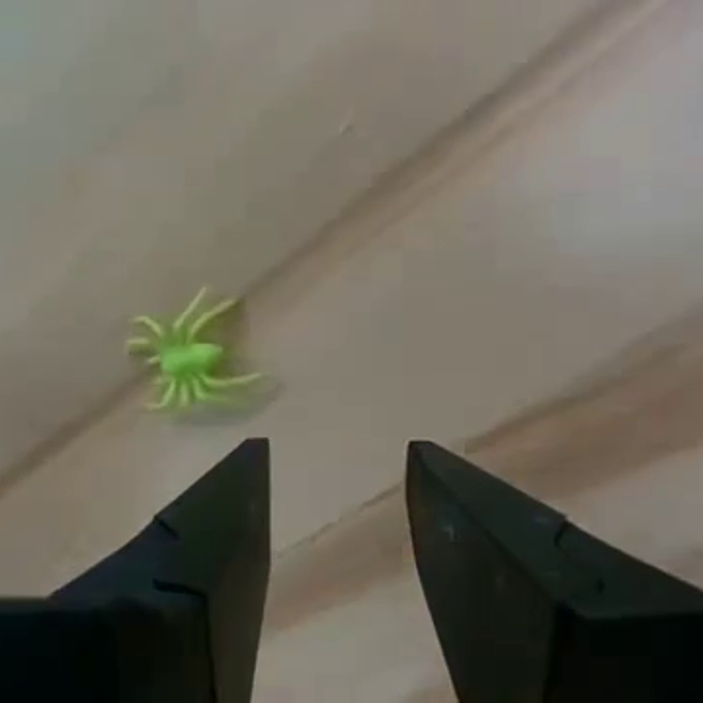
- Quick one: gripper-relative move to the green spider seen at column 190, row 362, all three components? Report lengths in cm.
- left: 3.2 cm, up: 0.4 cm and forward: 4.3 cm
